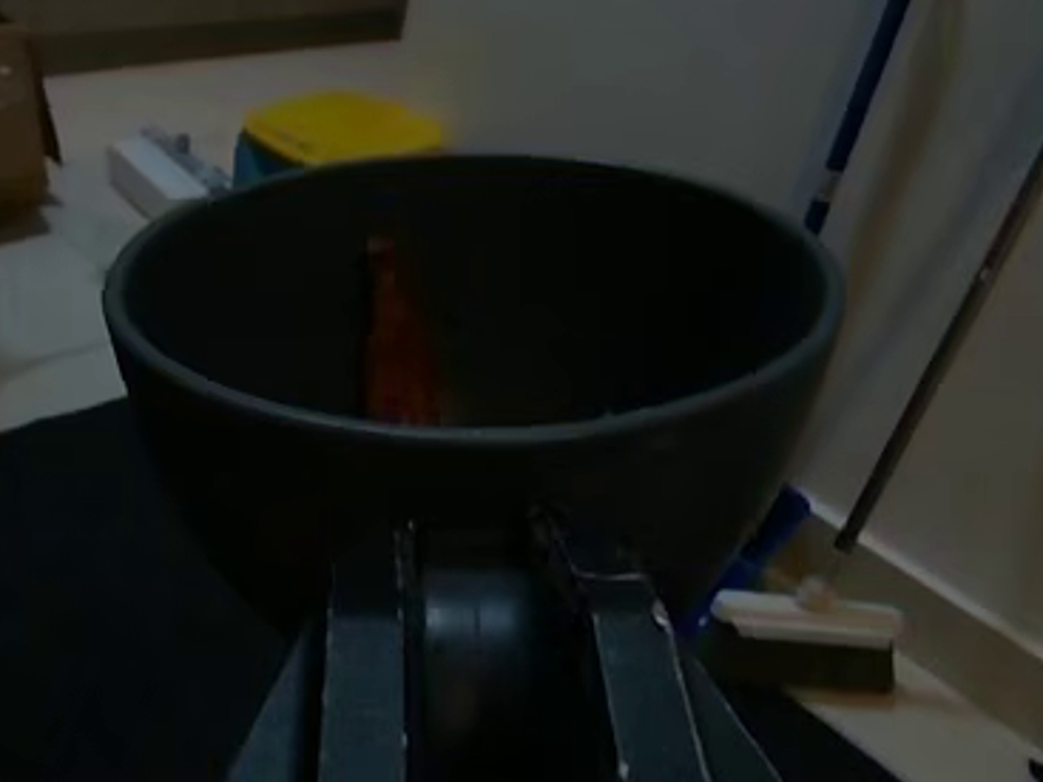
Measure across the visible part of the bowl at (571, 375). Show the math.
Physical size ≈ 8.0 cm
Opposite edges: (128, 401), (829, 361)
Apparent size = √((829 - 128)² + (401 - 361)²) = 702 px
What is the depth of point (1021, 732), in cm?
108.8
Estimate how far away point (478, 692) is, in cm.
9.4
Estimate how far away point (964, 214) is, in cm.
100.2
